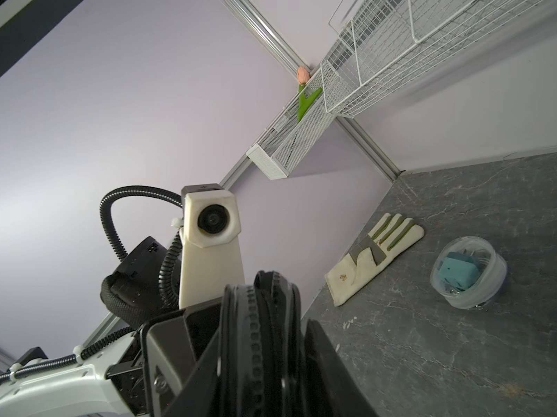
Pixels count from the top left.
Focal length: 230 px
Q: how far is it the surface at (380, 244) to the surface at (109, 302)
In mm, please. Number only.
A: 556
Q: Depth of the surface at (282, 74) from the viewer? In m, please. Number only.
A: 0.694
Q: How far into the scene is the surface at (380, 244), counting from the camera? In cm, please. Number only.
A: 58.7
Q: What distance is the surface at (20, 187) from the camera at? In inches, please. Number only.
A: 21.2
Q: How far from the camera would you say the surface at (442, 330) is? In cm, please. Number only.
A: 37.1
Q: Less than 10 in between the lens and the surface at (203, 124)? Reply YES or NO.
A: NO.
